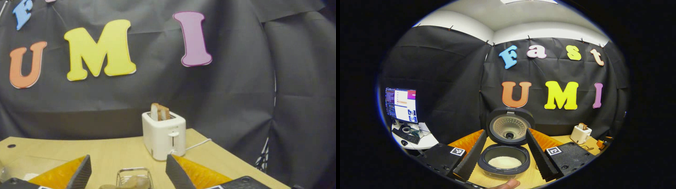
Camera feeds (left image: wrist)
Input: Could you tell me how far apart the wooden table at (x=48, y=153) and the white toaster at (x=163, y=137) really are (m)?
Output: 0.507 m or so.
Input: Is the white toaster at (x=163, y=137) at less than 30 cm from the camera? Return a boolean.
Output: False
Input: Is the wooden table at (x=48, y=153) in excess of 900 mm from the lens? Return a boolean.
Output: False
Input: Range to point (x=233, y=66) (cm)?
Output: Around 71.1 cm.
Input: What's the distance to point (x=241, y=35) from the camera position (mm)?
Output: That's 681 mm.
